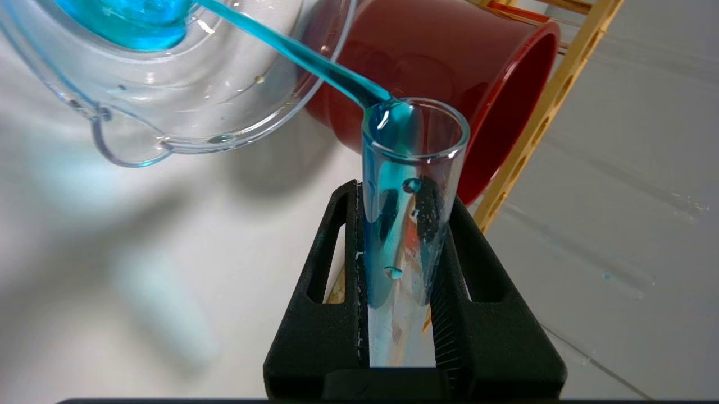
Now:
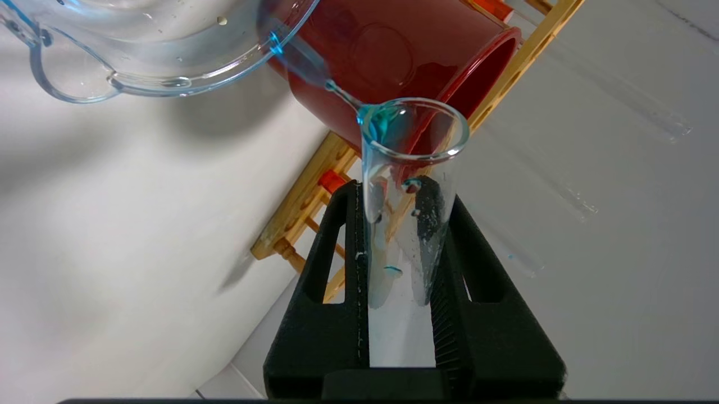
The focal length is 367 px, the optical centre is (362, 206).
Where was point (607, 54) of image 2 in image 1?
[674, 40]
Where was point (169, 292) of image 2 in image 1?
[252, 351]
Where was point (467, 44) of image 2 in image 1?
[500, 50]
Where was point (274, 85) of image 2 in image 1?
[321, 136]
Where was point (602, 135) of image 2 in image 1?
[691, 126]
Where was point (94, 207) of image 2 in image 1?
[175, 272]
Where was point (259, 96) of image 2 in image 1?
[310, 148]
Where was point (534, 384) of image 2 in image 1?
on the gripper
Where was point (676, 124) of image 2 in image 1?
out of view
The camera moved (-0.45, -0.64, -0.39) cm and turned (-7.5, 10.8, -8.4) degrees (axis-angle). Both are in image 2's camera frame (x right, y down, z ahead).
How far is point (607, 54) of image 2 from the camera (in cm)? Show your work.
Same point in image 1: (674, 40)
Lens distortion: small
Corrected for the turn = (674, 40) rotated by (7.5, -10.8, 8.4) degrees = (605, 46)
Disparity in y = 46 - 54 = -8 px, too small to triangulate
Depth ≈ 40.8 cm
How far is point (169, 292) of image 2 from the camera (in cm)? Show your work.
Same point in image 1: (252, 351)
Lens distortion: small
Corrected for the turn = (252, 351) rotated by (7.5, -10.8, 8.4) degrees = (160, 284)
Disparity in x = 160 - 169 = -9 px, too small to triangulate
Depth ≈ 27.5 cm
